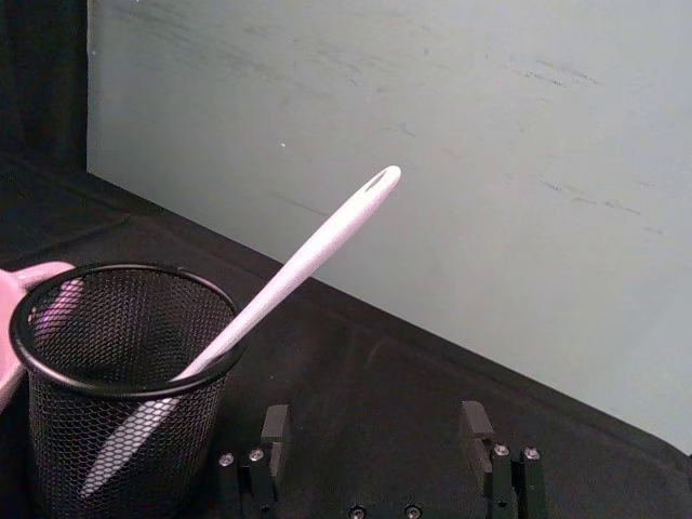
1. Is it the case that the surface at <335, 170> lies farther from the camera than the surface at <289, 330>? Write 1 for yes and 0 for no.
1
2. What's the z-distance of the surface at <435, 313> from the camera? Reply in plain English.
78.0 cm, roughly.
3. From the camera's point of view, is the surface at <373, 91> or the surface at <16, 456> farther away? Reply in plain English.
I think the surface at <373, 91>.
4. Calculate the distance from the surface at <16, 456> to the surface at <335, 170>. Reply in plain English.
It's about 59.7 cm.
